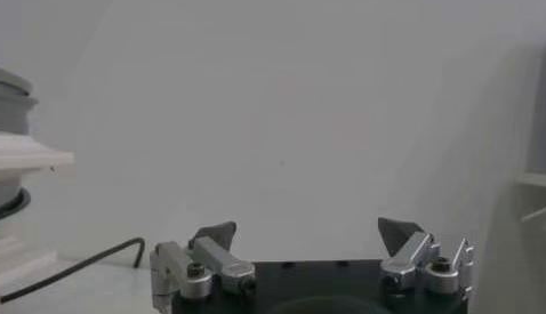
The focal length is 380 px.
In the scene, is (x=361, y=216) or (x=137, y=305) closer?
(x=137, y=305)

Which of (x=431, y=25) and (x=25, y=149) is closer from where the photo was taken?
(x=25, y=149)

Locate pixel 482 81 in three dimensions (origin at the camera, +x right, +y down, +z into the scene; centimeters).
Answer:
(33.4, -12.0, 57.3)

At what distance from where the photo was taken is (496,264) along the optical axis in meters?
0.577

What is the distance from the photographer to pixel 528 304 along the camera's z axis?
1.887ft

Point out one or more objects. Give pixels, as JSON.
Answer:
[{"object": "black cable", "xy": [80, 267]}]

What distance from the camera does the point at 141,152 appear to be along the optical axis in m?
0.548

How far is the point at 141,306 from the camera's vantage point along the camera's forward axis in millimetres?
458

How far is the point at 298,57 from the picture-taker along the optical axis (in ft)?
1.812

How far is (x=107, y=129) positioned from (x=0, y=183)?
0.322 meters

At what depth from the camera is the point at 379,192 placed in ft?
1.864

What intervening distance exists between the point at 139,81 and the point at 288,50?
216mm

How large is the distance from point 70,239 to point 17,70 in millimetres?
242

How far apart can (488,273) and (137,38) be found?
25.14 inches

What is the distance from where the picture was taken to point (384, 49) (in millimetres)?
561

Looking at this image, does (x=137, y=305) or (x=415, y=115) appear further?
(x=415, y=115)

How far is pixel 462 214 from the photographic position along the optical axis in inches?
22.63

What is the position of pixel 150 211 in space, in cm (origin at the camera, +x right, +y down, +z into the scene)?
(-17.5, 7.8, 55.5)
